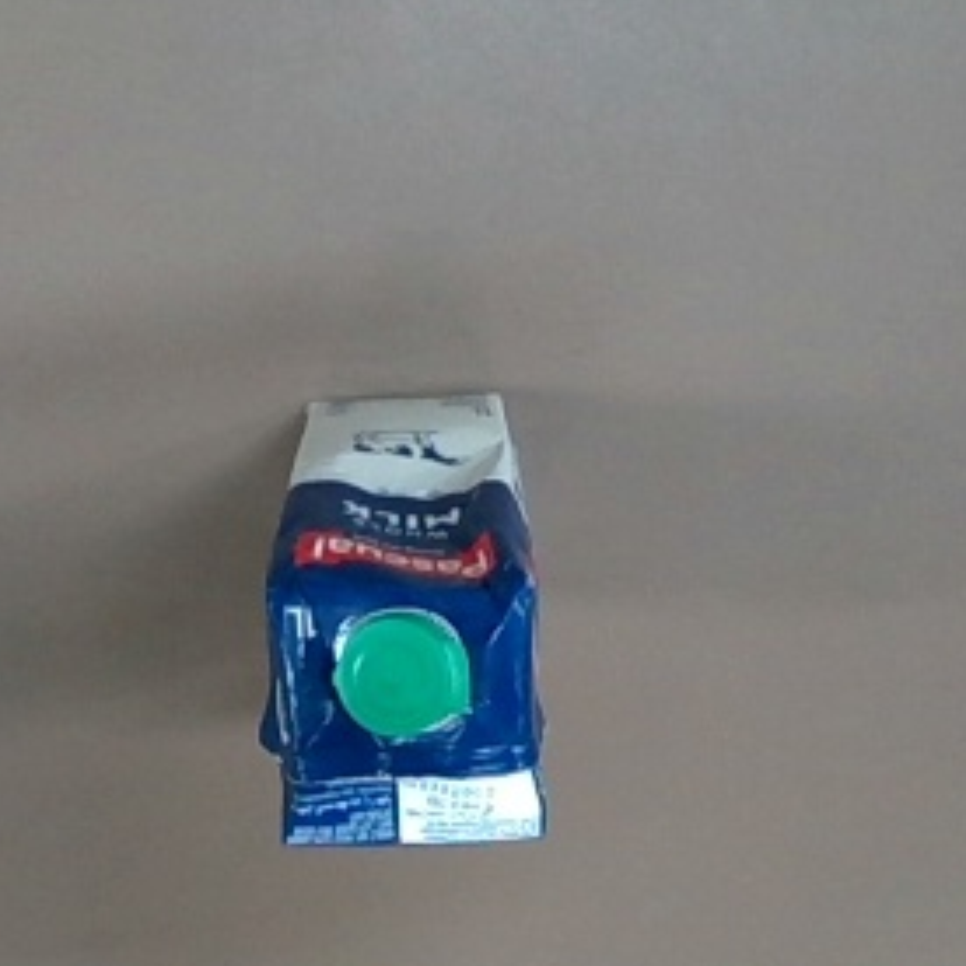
Query: Set the gripper width for the green cap: how wide is it in inches?
Result: 1.3 in.
Query: What distance is the green cap from the camera at in inches?
Result: 13.2 in.
